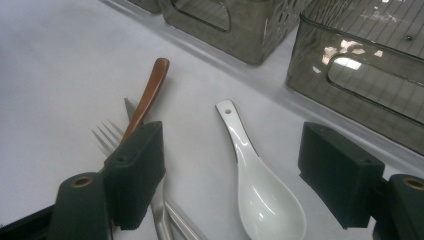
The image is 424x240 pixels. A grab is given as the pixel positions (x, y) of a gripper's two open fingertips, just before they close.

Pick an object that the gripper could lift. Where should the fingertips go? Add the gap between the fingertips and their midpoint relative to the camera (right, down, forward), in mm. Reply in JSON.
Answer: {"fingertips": [[138, 98], [169, 103]], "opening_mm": 35, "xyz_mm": [-59, -20, 222]}

